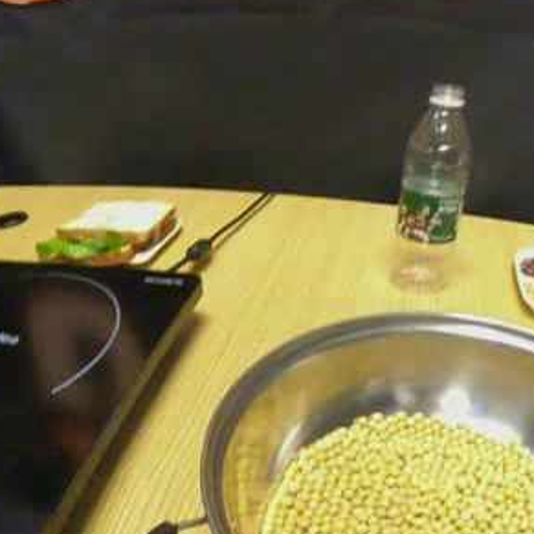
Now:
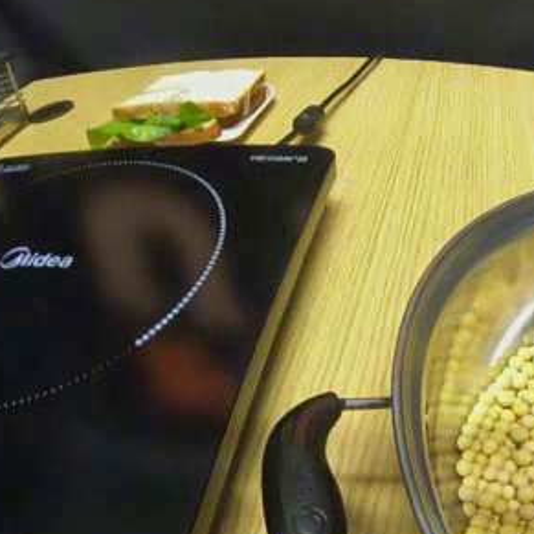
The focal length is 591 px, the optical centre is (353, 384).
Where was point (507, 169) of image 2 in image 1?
[341, 291]
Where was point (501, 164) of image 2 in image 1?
[339, 286]
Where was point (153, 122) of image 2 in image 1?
[85, 243]
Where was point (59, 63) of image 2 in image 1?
[19, 167]
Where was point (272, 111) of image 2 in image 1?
[177, 239]
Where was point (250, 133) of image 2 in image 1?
[156, 257]
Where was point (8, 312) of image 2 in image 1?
out of view
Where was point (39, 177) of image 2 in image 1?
out of view
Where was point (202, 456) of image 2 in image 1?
[78, 451]
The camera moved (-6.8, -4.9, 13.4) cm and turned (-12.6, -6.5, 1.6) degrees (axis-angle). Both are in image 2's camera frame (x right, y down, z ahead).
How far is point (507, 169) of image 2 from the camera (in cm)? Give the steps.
Match in image 1: (341, 291)
Lens distortion: too large to triangulate
Depth by eye ~ 39.5 cm
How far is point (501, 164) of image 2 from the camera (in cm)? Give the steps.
Match in image 1: (339, 286)
Lens distortion: too large to triangulate
Depth by eye ~ 40.1 cm
